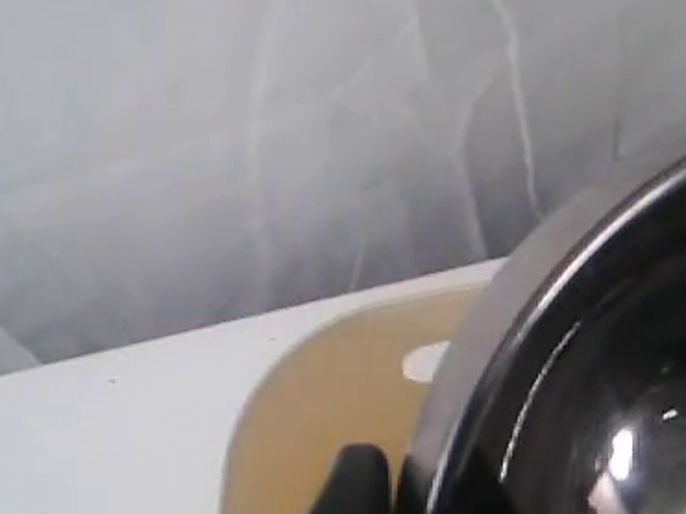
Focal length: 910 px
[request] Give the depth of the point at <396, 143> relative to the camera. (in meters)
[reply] 0.459 meters or so.
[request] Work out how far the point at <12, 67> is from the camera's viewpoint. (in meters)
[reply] Somewhere near 0.392 meters.
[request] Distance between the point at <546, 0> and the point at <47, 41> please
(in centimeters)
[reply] Around 21.2 centimeters, point to point.
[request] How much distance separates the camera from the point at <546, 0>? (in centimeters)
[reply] Maybe 39.8 centimeters.
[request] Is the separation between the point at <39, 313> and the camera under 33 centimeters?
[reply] No
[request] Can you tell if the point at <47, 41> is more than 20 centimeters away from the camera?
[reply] Yes
